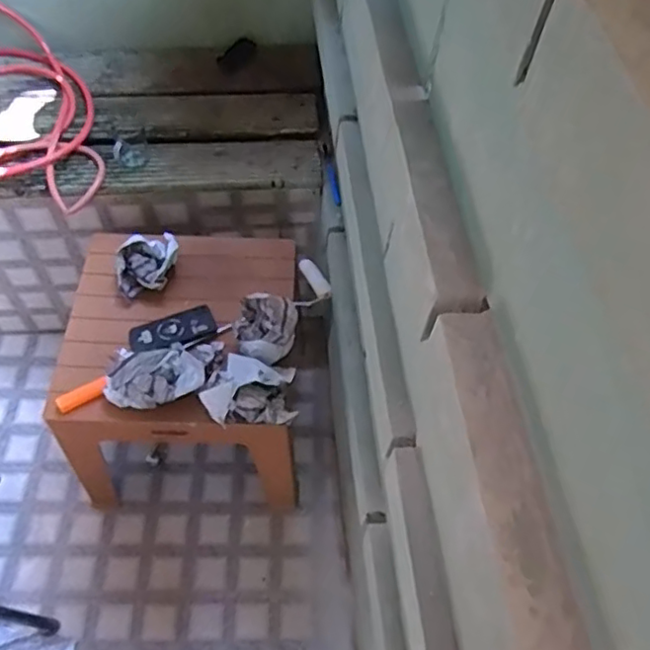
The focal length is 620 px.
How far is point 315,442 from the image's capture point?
63.77 inches

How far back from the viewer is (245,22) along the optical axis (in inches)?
59.88

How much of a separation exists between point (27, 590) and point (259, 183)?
1061mm

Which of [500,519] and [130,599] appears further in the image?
[130,599]

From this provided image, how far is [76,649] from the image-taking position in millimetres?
1329

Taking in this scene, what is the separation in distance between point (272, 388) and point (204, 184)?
1.834 ft

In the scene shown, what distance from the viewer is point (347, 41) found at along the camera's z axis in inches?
46.15

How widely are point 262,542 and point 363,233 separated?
34.42 inches

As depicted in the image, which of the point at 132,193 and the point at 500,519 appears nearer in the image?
the point at 500,519

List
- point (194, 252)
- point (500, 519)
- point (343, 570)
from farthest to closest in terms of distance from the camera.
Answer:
point (343, 570), point (194, 252), point (500, 519)

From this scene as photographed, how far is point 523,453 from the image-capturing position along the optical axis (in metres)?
0.46

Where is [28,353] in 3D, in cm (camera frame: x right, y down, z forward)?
(-82.7, 7.8, 173.2)

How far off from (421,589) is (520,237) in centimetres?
42.2

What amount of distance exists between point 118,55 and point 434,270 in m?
1.31

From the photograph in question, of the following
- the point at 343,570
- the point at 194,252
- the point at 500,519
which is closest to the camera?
the point at 500,519

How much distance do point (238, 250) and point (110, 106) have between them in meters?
0.51

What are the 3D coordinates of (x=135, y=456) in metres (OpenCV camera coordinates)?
(-0.479, 0.334, 1.575)

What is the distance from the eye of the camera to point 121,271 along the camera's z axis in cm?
128.3

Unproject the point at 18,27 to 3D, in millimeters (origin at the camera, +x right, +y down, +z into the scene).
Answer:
(-710, -689, 1438)

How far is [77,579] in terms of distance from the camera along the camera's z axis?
1.43 m

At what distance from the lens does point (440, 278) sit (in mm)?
549

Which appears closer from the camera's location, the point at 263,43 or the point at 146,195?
the point at 146,195

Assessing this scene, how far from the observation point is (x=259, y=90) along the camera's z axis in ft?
4.94
